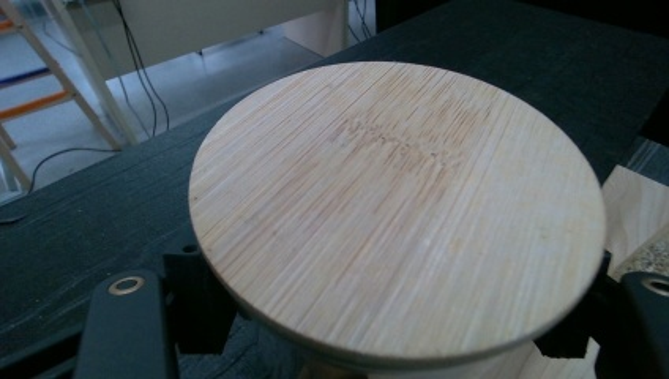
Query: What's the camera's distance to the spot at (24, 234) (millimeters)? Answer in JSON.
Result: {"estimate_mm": 168}
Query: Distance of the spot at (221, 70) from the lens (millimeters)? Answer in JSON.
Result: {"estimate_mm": 1958}
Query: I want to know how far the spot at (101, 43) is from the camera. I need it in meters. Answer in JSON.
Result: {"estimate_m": 1.439}
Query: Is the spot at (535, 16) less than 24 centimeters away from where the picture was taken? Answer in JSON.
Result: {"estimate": false}
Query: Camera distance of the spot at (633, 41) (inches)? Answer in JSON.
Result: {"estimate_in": 11.0}
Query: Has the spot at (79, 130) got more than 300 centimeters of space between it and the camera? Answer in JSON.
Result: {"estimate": false}
